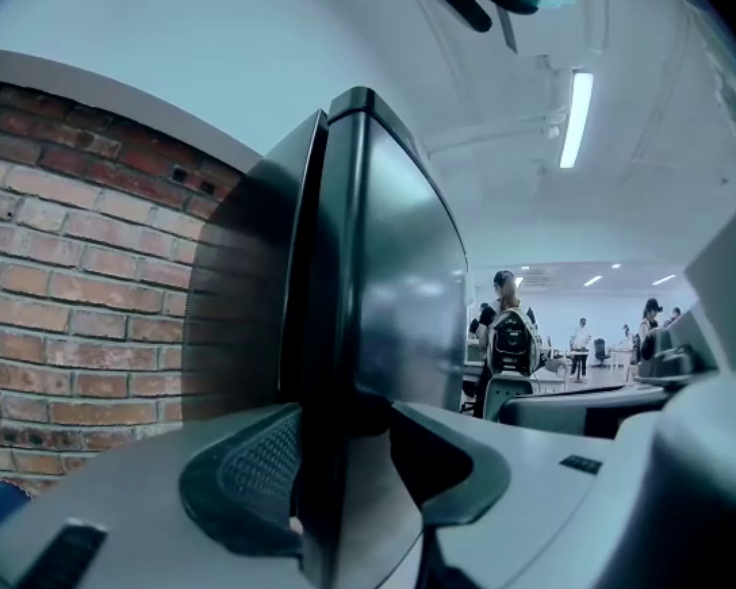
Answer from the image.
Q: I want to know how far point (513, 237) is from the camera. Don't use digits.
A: Two thousand seven hundred thirteen millimetres.
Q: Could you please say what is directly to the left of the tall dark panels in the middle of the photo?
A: A brick wall is to the left of the tall dark panels.
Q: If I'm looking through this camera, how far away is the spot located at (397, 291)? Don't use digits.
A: One hundred fifteen millimetres.
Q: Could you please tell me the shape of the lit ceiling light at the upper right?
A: Long and rectangular
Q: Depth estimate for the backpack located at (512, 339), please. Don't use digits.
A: One thousand two hundred nineteen millimetres.
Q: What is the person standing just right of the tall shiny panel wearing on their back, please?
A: The person is wearing a backpack.
